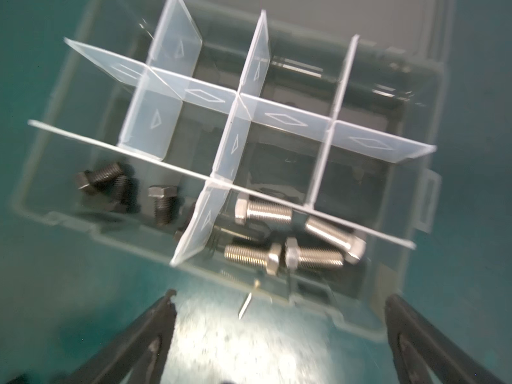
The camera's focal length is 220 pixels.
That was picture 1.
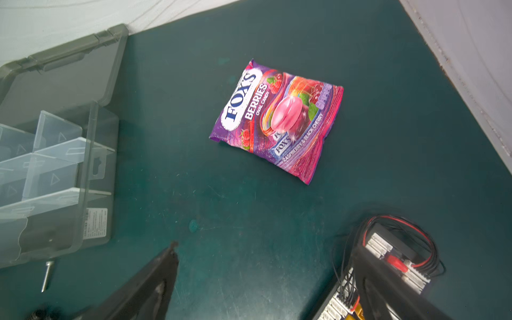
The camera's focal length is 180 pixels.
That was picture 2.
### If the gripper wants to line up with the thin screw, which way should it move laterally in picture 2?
left

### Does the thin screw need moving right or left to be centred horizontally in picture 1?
left

